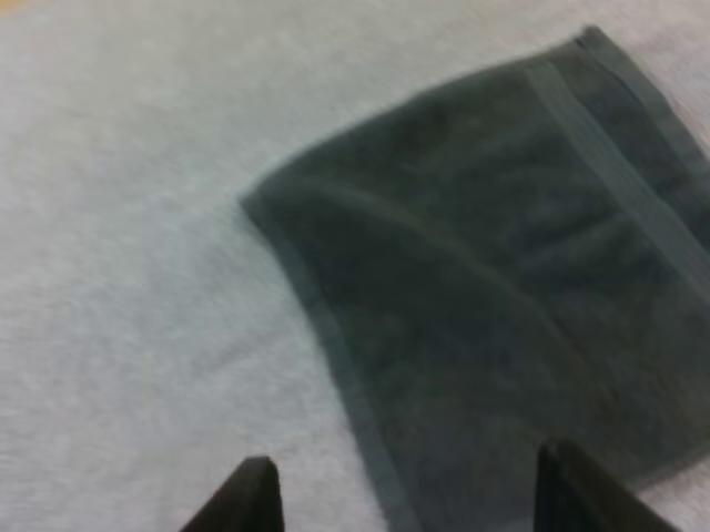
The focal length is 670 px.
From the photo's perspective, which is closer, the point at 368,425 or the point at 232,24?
the point at 368,425

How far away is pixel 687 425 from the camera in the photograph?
12.77 inches

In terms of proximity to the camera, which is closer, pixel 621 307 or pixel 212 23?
pixel 621 307

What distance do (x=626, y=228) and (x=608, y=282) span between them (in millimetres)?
37

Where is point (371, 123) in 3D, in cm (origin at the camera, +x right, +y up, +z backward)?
(0.1, 9.5, -41.6)

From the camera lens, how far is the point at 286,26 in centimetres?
46.8

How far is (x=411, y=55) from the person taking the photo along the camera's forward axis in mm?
450

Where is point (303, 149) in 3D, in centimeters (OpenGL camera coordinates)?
(-4.1, 7.9, -41.4)

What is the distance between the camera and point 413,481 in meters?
0.318

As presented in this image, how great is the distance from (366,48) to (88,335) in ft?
0.835

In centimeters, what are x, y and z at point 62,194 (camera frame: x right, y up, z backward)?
(-18.4, 5.0, -40.7)

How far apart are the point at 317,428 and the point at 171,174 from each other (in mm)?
184

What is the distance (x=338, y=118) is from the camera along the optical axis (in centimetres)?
42.8

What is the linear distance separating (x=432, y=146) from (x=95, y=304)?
0.212 metres

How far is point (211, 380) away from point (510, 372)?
152 mm

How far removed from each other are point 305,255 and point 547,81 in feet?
0.644

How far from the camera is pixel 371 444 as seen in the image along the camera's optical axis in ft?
1.076

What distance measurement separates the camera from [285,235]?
1.250 feet

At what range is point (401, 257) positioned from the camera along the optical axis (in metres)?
0.374

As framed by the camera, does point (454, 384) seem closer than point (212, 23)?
Yes

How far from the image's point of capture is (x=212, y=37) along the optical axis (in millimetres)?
466
